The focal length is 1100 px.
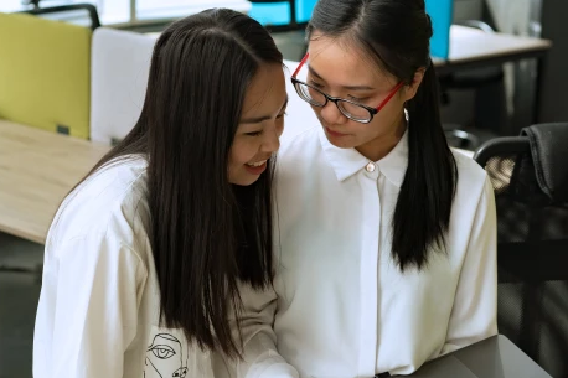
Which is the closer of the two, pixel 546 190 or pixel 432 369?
pixel 432 369

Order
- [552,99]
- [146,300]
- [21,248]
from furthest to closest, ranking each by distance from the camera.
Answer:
1. [552,99]
2. [21,248]
3. [146,300]

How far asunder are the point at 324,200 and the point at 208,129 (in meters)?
0.31

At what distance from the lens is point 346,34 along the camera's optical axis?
146cm

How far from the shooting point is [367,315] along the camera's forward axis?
153 cm

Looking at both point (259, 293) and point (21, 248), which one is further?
point (21, 248)

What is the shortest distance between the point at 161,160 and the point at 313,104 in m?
0.28

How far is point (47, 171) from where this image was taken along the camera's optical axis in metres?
3.37

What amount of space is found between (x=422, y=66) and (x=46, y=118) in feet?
8.50

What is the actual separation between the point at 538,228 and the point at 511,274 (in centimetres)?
9

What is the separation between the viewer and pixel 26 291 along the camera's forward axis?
421cm

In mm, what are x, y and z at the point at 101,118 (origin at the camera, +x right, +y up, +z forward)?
(-615, 237, 3728)

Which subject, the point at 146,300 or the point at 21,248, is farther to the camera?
the point at 21,248

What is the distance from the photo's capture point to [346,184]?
1555 mm

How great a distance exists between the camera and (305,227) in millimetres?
1539

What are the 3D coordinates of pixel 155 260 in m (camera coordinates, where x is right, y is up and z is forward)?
(-0.16, -0.09, 1.33)

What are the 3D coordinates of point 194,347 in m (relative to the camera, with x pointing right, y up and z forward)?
(-0.12, -0.20, 1.42)

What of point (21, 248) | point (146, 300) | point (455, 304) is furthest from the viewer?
point (21, 248)

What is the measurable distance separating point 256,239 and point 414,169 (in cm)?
25

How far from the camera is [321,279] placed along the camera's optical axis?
153 centimetres

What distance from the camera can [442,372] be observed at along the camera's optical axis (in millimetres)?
1521

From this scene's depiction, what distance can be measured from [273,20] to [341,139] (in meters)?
4.05

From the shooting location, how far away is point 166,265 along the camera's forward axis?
52.2 inches
